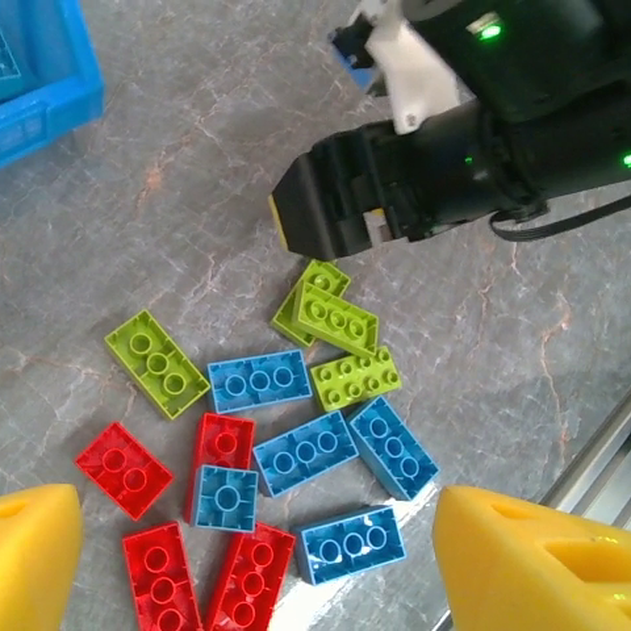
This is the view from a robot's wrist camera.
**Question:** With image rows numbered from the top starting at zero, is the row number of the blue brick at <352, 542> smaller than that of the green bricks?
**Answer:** no

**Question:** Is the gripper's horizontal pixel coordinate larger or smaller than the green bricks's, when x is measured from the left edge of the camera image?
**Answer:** smaller

